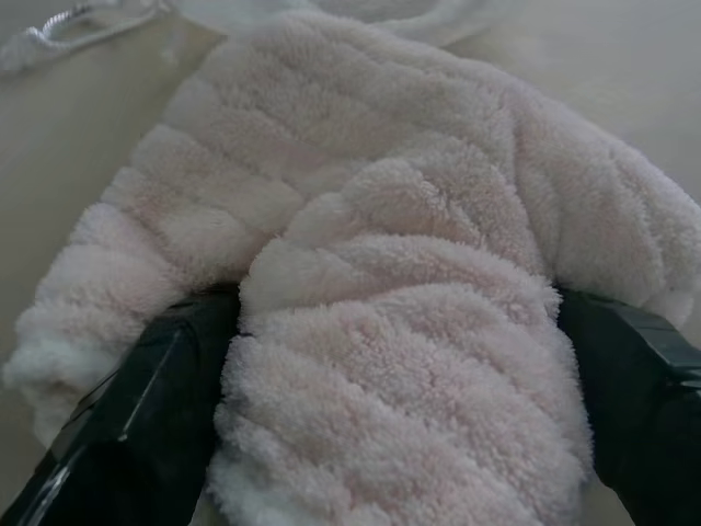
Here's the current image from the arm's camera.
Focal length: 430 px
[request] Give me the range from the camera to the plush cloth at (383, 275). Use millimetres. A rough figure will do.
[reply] about 71 mm
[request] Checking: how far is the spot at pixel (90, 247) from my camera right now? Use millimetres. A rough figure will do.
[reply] about 82 mm
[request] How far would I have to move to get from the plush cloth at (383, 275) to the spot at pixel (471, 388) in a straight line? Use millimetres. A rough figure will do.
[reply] about 22 mm
